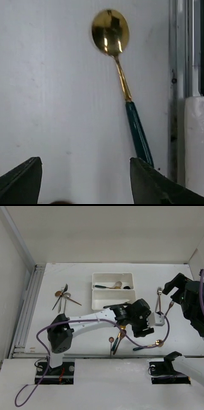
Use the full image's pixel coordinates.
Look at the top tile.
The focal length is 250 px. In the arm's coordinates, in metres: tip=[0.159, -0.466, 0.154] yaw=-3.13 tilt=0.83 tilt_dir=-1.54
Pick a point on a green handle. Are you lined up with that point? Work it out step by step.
Green handle: at (138, 131)
Spot straight below the gripper: (90, 143)
Gap right in the image: about 0.053 m
Gap up in the image: about 0.014 m
Image right, in the arm's axes = (cos(yaw), sin(yaw)) = (cos(-3.13), sin(-3.13)) = (-1.000, -0.012)
Image up, in the arm's axes = (-sin(yaw), cos(yaw)) = (0.012, -1.000)
Move = gap right * image right + gap up * image up = 0.053 * (-1.000, -0.012) + 0.014 * (0.012, -1.000) = (-0.053, -0.015) m
New position = tip + move = (0.159, -0.466) + (-0.053, -0.015) = (0.106, -0.481) m
Distance to move = sqrt((-0.053)^2 + (-0.015)^2) = 0.055 m
Lined up (within 0.02 m)? 0.055 >= 0.02, so no
